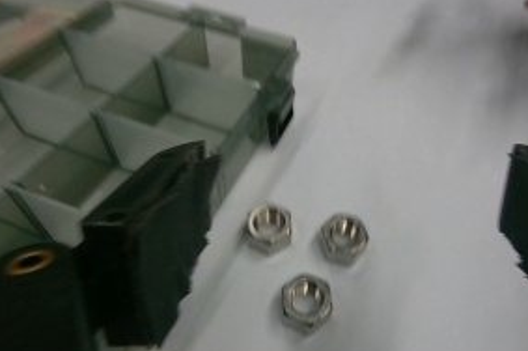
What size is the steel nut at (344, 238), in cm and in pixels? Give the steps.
Real span: about 2.3 cm
Edge pixels: (333, 216), (354, 259)
Apparent span = sqrt((354 - 333)^2 + (259 - 216)^2) = 48 px
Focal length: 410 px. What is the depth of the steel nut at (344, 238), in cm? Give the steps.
Depth = focal length * real span / apparent span = 410 * 2.3 / 48 = 19.6 cm
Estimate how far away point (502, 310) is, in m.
0.186
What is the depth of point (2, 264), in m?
0.061
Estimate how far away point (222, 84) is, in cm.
21.8
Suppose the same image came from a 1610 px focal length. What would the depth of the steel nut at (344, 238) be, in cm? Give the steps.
Depth = focal length * real span / apparent span = 1610 * 2.3 / 48 = 77.1 cm
